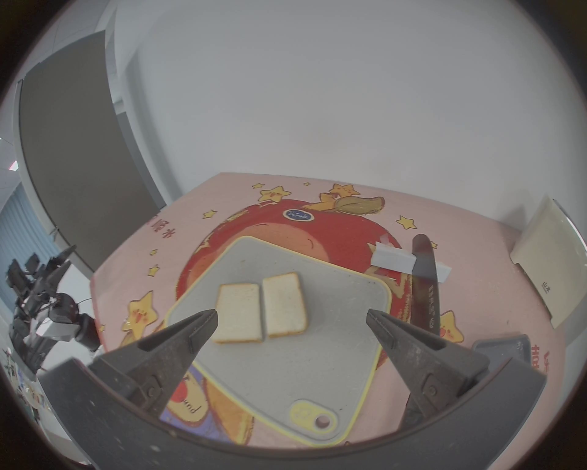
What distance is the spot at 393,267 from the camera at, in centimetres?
19.8 centimetres.

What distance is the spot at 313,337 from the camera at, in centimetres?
15.2 centimetres.

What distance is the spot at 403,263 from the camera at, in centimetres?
18.9 centimetres.

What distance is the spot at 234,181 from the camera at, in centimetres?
49.2 centimetres.

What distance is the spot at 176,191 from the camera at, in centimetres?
85.5 centimetres.

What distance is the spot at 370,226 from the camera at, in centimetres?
27.2 centimetres.

